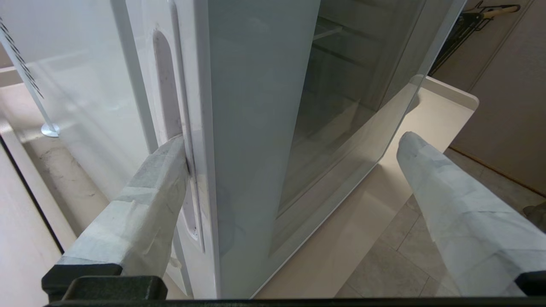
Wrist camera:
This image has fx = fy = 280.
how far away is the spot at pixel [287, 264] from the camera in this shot 0.355m.
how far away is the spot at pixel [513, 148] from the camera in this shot 1.747m.
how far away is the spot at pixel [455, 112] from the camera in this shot 0.697m.
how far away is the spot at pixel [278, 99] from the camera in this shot 0.139m.
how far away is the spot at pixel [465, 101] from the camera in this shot 0.722m.
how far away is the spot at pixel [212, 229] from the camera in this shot 0.160m.
